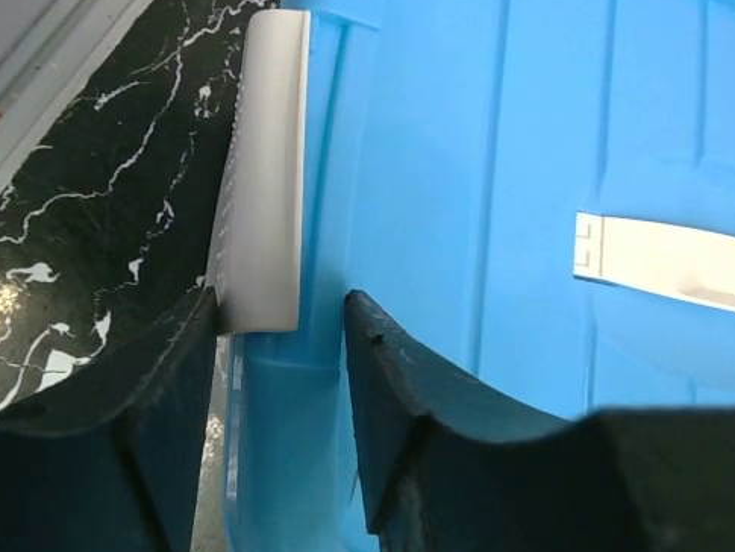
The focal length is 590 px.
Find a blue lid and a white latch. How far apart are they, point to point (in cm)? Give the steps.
Blue lid: at (543, 50), depth ≈ 20.2 cm
White latch: at (681, 263), depth ≈ 20.5 cm
Difference in the image plane ≈ 8.9 cm
Depth difference = 20.5 − 20.2 = 0.3 cm
Straight-line distance = √(difference in the image plane² + depth difference²) = √(8.9² + 0.3²) = 8.9 cm
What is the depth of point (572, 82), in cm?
20.4
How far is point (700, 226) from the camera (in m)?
0.214
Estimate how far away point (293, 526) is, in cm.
13.8
